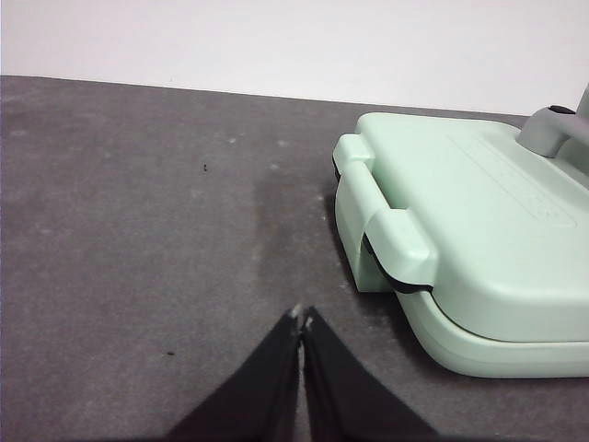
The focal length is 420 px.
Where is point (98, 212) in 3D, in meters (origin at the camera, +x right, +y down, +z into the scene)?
(-0.172, -0.008, 0.356)

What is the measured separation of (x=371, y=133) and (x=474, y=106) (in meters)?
0.498

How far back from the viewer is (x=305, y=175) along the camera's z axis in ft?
1.518

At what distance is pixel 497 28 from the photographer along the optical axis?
691mm

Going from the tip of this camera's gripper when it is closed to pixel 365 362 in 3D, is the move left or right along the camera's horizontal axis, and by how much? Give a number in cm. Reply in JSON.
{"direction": "right", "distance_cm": 3.9}

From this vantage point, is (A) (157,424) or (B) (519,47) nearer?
(A) (157,424)

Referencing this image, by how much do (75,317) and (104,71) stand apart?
49.8 centimetres

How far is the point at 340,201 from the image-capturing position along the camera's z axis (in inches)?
13.31

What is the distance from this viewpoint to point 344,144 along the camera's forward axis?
1.149ft

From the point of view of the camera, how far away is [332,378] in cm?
8.2

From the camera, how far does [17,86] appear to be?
1.957ft

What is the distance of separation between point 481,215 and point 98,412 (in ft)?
0.773

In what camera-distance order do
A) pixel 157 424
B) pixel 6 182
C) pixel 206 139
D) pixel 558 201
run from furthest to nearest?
pixel 206 139, pixel 6 182, pixel 558 201, pixel 157 424

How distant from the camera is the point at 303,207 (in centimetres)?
40.3

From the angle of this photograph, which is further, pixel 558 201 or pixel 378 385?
pixel 558 201

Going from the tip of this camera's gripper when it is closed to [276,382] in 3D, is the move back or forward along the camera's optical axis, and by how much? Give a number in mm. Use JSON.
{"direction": "back", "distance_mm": 43}

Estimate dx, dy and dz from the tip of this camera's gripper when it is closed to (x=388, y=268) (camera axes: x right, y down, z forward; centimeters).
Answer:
(4.8, -0.3, 11.3)

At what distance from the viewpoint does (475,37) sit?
2.281ft

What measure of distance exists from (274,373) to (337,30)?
667 millimetres

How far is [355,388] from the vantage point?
7.8 centimetres

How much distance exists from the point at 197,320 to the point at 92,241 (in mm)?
119

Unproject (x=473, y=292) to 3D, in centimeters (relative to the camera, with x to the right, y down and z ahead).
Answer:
(8.4, 3.5, 20.4)

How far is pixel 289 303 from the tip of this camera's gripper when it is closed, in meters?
0.172

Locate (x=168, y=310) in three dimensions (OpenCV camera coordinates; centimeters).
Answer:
(-8.6, 5.8, 27.3)

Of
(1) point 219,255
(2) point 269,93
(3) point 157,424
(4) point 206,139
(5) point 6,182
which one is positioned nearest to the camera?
(3) point 157,424

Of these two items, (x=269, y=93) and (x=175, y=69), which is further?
(x=269, y=93)

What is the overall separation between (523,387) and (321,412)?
0.224 meters
